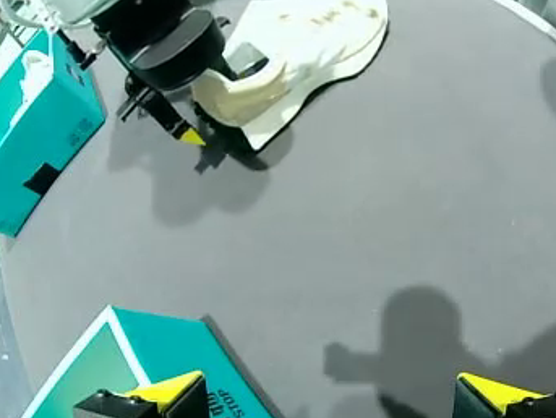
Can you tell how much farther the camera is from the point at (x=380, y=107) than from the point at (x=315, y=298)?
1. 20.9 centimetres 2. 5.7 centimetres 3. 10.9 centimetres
2
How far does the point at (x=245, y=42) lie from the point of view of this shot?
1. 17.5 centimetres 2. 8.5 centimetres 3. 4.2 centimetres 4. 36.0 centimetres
4
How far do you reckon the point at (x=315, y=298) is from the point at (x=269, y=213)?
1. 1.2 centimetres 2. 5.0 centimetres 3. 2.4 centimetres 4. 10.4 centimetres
4
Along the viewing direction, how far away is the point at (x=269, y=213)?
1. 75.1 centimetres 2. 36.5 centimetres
2
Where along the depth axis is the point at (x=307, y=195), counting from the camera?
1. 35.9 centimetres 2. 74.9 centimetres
1
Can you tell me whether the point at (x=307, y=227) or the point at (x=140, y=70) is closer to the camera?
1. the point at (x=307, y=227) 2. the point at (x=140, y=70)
2
